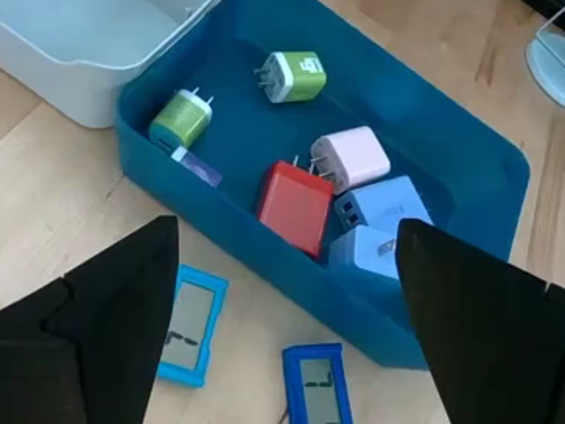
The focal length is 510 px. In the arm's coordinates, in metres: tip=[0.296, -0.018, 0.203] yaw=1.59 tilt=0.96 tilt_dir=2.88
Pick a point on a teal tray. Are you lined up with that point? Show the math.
Teal tray: at (469, 161)
Where the gripper would land, going straight down: (118, 374)
Offset right in the image: about 0.251 m
Offset up in the image: about 0.162 m
Image right, in the arm's axes = (cos(yaw), sin(yaw)) = (cos(1.59), sin(1.59)) = (-0.019, 1.000)
Image up, in the arm's axes = (-sin(yaw), cos(yaw)) = (-1.000, -0.019)
Move = offset right * image right + offset up * image up = 0.251 * (-0.019, 1.000) + 0.162 * (-1.000, -0.019) = (-0.167, 0.248) m
Target = tip + move = (0.296, -0.018) + (-0.167, 0.248) = (0.129, 0.230) m
Length of the move = sqrt((-0.167)^2 + 0.248^2) = 0.299 m
Lined up (within 0.02 m)? 0.299 >= 0.02, so no
